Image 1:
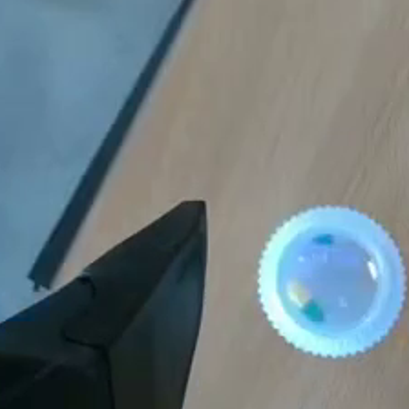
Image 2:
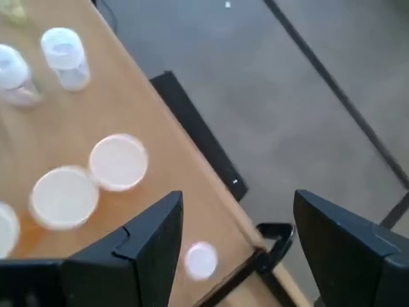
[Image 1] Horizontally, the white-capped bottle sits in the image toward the right.
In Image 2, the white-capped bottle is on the left.
